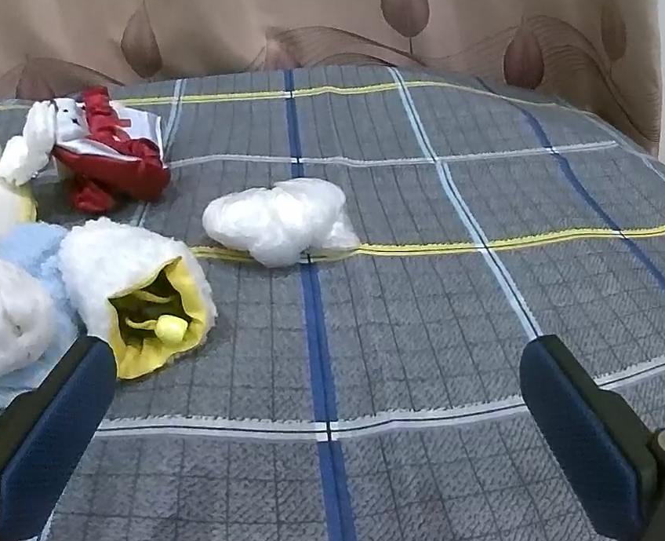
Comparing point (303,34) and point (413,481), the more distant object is point (303,34).
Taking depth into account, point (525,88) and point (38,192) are fifty-two centimetres apart.
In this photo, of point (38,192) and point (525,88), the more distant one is point (525,88).
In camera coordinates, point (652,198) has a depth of thirty-one centimetres.
